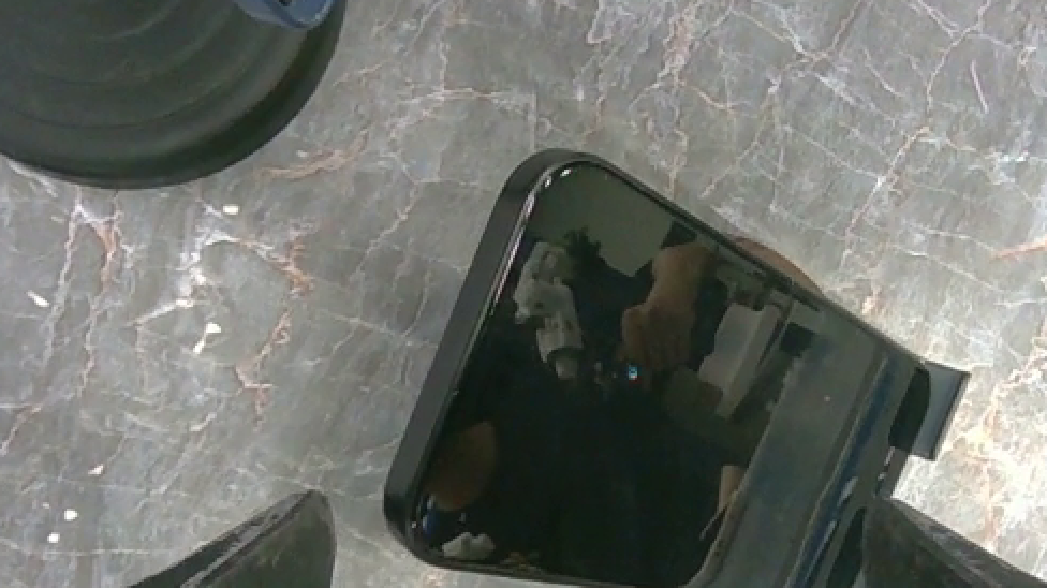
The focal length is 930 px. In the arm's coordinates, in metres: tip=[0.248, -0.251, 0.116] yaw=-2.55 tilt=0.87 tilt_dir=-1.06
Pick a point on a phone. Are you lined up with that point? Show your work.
Phone: pixel (633, 404)
Spot straight below the gripper: (592, 510)
Offset right in the picture ~ 0.008 m
Offset up in the picture ~ 0.019 m
Picture right, in the arm's axes = (cos(yaw), sin(yaw)) = (cos(-2.55), sin(-2.55)) = (-0.830, -0.558)
Picture up, in the arm's axes = (-sin(yaw), cos(yaw)) = (0.558, -0.830)
Move = offset right * picture right + offset up * picture up = 0.008 * (-0.830, -0.558) + 0.019 * (0.558, -0.830) = (0.004, -0.020) m
Goal = tip + move = (0.248, -0.251) + (0.004, -0.020) = (0.252, -0.271) m
Length of the move = sqrt(0.004**2 + (-0.020)**2) = 0.02040 m
Lined up (within 0.02 m)? 0.02040 >= 0.02, so no
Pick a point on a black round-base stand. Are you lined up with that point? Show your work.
Black round-base stand: pixel (56, 65)
Spot straight below the gripper: (592, 510)
Offset right in the picture ~ -0.123 m
Offset up in the picture ~ 0.101 m
Picture right, in the arm's axes = (cos(yaw), sin(yaw)) = (cos(-2.55), sin(-2.55)) = (-0.830, -0.558)
Picture up, in the arm's axes = (-sin(yaw), cos(yaw)) = (0.558, -0.830)
Move = offset right * picture right + offset up * picture up = -0.123 * (-0.830, -0.558) + 0.101 * (0.558, -0.830) = (0.158, -0.015) m
Goal = tip + move = (0.248, -0.251) + (0.158, -0.015) = (0.406, -0.266) m
Length of the move = sqrt(0.158**2 + (-0.015)**2) = 0.159 m
Lined up (within 0.02 m)? 0.159 >= 0.02, so no
